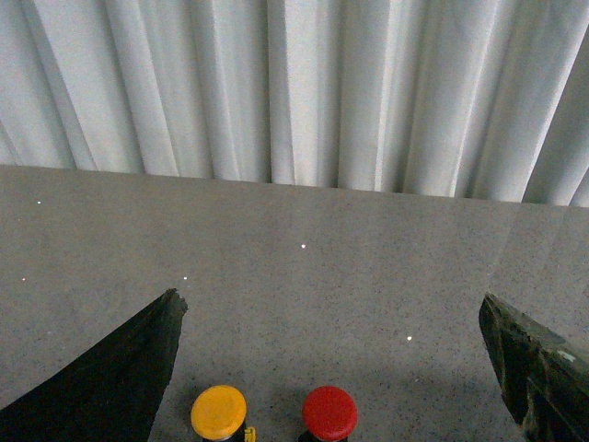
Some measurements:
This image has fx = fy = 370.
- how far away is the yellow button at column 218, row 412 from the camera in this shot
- 24.9 cm
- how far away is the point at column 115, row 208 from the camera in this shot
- 64.8 cm
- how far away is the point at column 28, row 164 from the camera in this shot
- 79.2 cm
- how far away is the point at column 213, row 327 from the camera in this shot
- 40.3 cm
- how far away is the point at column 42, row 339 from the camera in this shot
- 39.2 cm
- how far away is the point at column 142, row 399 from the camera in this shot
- 8.0 cm
